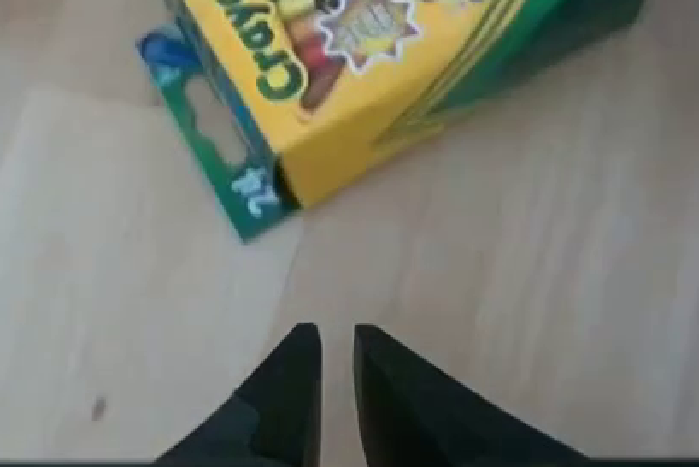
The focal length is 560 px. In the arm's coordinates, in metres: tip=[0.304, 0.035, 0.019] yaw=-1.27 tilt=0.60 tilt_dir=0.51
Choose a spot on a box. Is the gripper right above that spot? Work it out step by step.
Box: at (349, 38)
Spot straight below the gripper: (346, 358)
Offset right in the picture: about 0.004 m
Offset up in the picture: about 0.068 m
Picture right, in the arm's axes = (cos(yaw), sin(yaw)) = (cos(-1.27), sin(-1.27)) = (0.296, -0.955)
Picture up, in the arm's axes = (-sin(yaw), cos(yaw)) = (0.955, 0.296)
Move = offset right * picture right + offset up * picture up = 0.004 * (0.296, -0.955) + 0.068 * (0.955, 0.296) = (0.066, 0.016) m
Goal = tip + move = (0.304, 0.035) + (0.066, 0.016) = (0.370, 0.051) m
Length of the move = sqrt(0.066^2 + 0.016^2) = 0.068 m
Lined up (within 0.02 m)? 0.068 >= 0.02, so no
